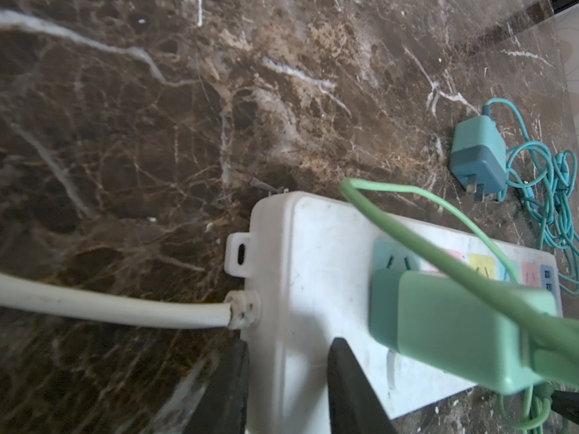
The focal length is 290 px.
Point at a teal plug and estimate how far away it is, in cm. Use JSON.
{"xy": [477, 157], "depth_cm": 21.1}
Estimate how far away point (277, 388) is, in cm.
8.6
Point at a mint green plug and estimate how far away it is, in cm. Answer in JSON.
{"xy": [452, 335], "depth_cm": 8.5}
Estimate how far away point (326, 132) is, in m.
0.155
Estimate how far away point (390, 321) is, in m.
0.102
